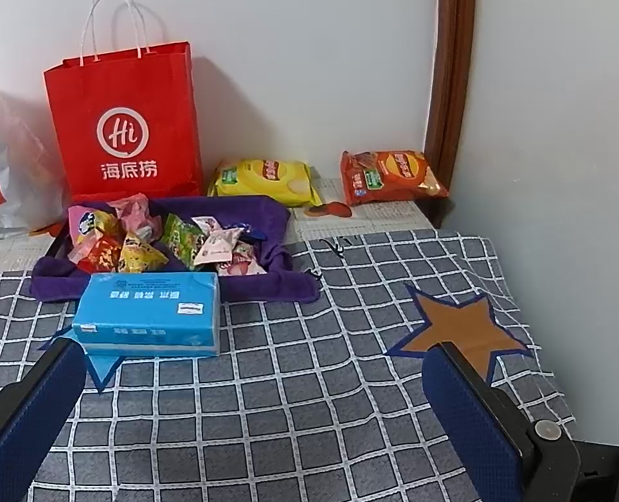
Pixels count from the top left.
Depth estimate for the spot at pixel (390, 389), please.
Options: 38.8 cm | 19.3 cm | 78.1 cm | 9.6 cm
38.8 cm
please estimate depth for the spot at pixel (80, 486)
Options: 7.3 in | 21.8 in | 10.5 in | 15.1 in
10.5 in
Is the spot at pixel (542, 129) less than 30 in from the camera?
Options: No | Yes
Yes
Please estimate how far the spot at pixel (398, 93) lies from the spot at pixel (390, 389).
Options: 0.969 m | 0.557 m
0.557 m
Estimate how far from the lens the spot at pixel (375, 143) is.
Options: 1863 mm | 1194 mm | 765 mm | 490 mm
765 mm
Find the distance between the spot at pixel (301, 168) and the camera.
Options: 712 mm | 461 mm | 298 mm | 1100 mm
712 mm
